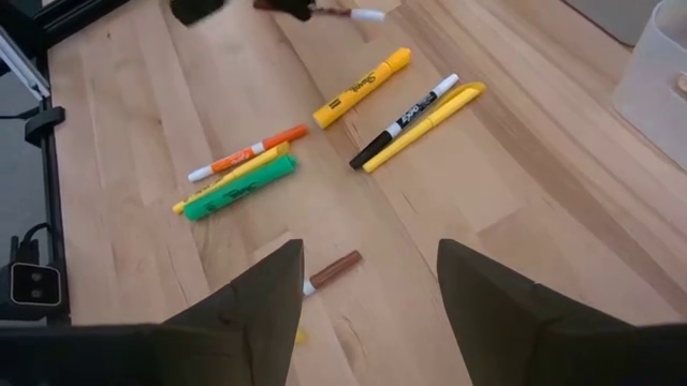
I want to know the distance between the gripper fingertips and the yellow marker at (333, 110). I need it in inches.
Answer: 10.3
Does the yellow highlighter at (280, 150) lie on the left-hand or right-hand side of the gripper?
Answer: left
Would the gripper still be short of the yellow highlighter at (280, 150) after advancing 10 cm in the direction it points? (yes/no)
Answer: yes
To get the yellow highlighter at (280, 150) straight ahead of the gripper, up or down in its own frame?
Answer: down
